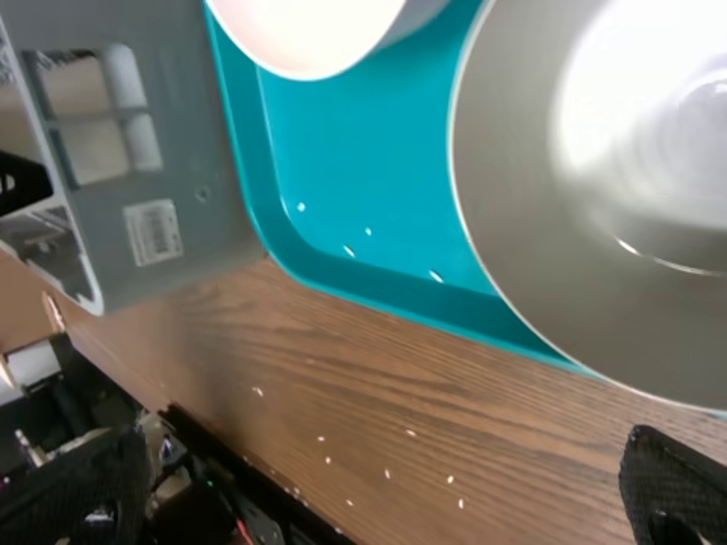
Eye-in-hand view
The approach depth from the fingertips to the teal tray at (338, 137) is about 0.167 m.
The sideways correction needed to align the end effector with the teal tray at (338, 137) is 0.023 m to the left.
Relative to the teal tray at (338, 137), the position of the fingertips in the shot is lower.
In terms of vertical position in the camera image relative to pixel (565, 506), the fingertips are further up.
